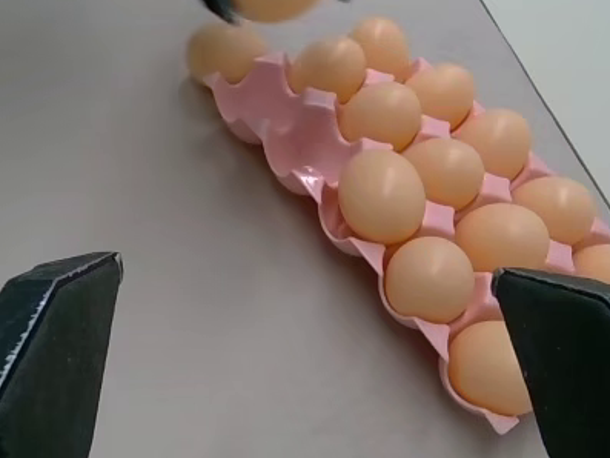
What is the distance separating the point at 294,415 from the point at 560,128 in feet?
0.94

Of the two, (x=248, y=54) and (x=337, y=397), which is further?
(x=248, y=54)

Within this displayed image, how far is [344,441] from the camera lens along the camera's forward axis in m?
0.25

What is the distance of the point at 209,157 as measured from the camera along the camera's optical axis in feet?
1.07

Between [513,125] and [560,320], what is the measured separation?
27.1cm

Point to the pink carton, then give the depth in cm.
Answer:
(292, 149), 32.3 cm

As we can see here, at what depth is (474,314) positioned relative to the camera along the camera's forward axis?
0.27 meters

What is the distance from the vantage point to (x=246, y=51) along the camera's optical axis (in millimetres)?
341

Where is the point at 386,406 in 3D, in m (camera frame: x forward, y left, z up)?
(0.262, -0.035, -0.076)

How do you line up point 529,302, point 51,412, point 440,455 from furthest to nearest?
point 440,455 → point 529,302 → point 51,412

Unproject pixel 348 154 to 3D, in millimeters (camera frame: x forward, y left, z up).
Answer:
(319, -22, 39)

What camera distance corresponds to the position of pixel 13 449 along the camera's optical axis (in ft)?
0.19

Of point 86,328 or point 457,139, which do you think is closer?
point 86,328

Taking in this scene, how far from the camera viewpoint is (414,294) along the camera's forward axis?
259 mm

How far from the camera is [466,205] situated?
0.31 meters

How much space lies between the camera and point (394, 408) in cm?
26.2

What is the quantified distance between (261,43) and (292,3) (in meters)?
0.10

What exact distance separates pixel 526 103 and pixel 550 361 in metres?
0.38
